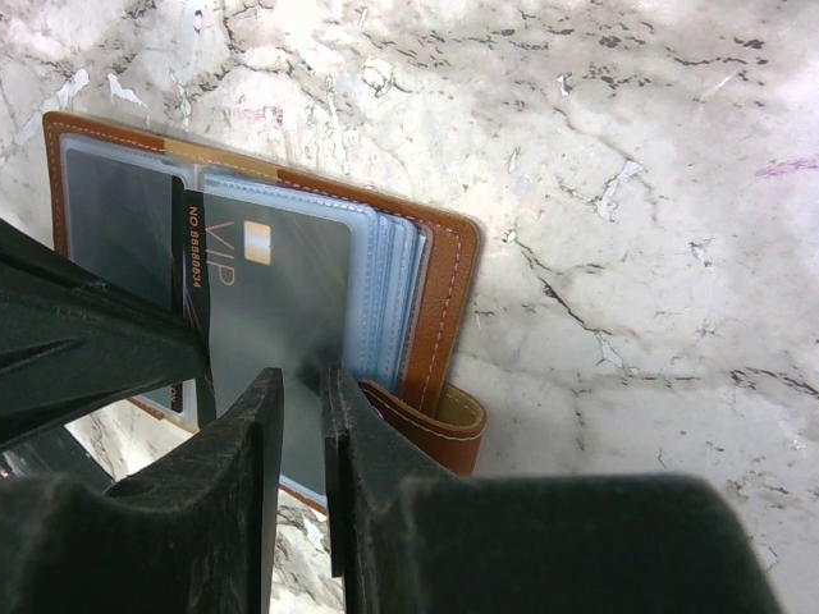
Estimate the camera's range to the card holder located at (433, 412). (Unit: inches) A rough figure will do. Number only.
6
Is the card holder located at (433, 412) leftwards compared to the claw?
No
